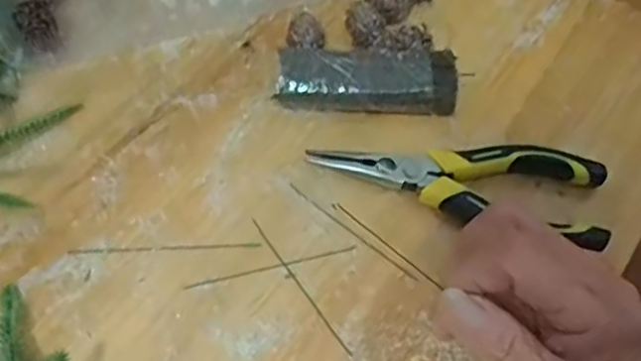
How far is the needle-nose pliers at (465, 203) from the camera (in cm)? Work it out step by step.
Edge pixels: (306, 150), (610, 236)
Real size across the line of sight ≈ 17.4 cm
Size in the image = √((610 - 306)² + (236 - 150)²) = 316 px
Focal length ≈ 610 px
Depth = focal length × real size / size in the image = 610 × 17.4 / 316 = 33.6 cm
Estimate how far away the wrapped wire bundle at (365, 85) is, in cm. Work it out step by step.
Edge pixels: (277, 81), (457, 84)
Real size across the line of sight ≈ 10.7 cm
Size in the image = √((457 - 277)² + (84 - 81)²) = 180 px
Depth = focal length × real size / size in the image = 610 × 10.7 / 180 = 36.3 cm
